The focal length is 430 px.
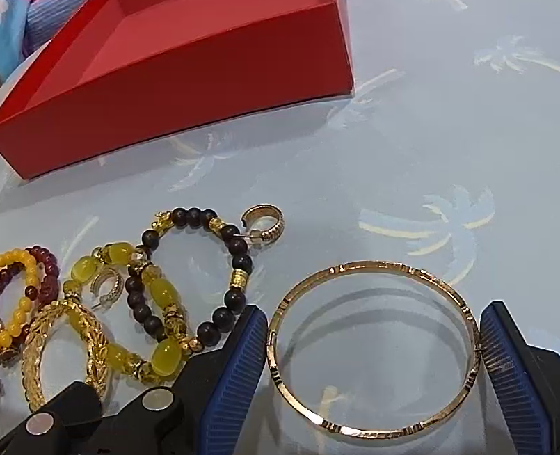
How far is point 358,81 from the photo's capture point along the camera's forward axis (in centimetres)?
21.3

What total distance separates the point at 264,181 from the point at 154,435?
13.6 centimetres

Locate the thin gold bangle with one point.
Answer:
(373, 351)

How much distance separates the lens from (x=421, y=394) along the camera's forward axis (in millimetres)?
119

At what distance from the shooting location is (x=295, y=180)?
0.610 ft

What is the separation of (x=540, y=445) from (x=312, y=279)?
95 mm

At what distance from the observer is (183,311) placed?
165 mm

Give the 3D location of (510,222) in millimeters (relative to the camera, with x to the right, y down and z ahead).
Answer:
(83, -1, 141)

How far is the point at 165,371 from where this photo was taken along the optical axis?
0.15 meters

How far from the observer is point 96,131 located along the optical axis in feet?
0.77

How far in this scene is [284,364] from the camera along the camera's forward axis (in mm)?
140

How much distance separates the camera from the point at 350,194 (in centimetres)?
17.2

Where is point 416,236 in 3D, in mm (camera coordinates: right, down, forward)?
(49, 4, 151)

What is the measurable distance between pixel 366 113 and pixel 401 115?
1.7cm

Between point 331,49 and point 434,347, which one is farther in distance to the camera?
point 331,49

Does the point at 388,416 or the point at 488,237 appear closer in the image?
the point at 388,416

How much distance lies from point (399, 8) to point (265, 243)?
0.19 metres

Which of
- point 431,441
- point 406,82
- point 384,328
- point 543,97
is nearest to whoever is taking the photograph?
point 431,441
